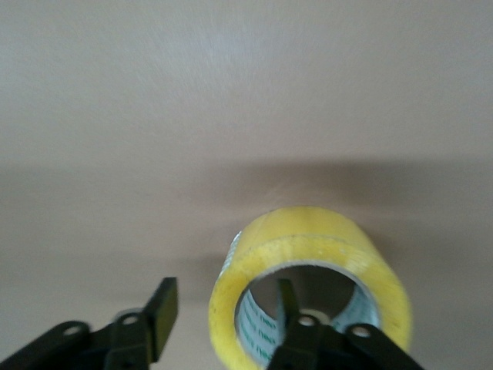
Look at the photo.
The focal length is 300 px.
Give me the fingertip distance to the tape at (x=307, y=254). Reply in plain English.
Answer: Straight-line range from the fingertips to the tape at (x=307, y=254): 53 millimeters.
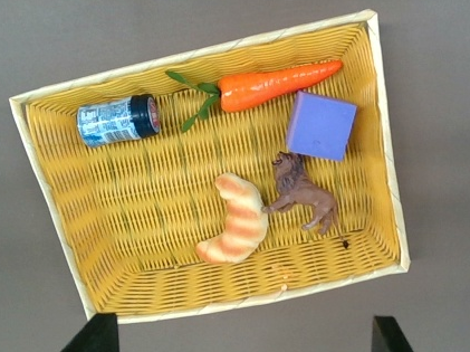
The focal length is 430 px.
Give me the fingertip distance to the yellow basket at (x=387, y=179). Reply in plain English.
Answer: Straight-line range from the fingertips to the yellow basket: 333 millimeters.
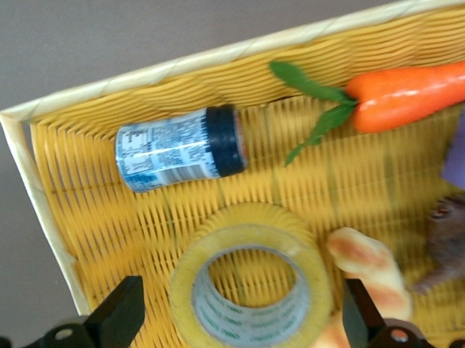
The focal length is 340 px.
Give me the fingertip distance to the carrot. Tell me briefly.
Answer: Straight-line range from the fingertips to the carrot: 171 millimeters.
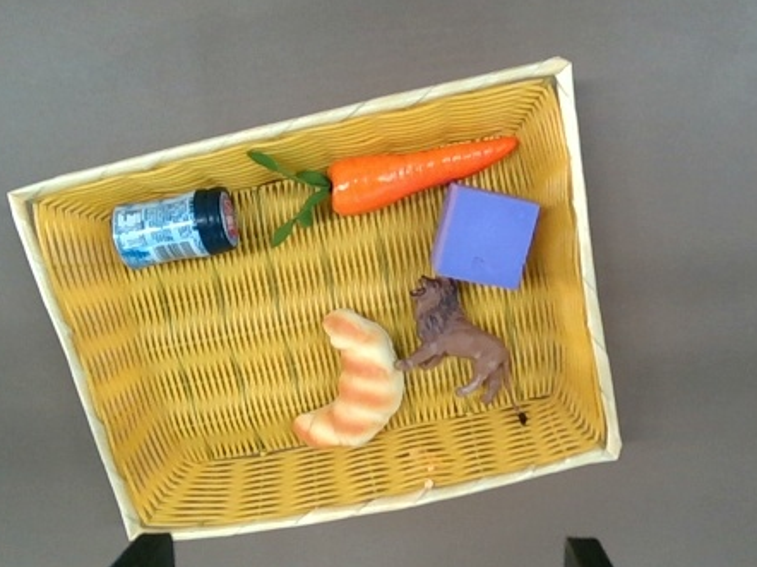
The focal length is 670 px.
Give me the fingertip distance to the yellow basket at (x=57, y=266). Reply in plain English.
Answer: Straight-line range from the fingertips to the yellow basket: 408 millimeters.
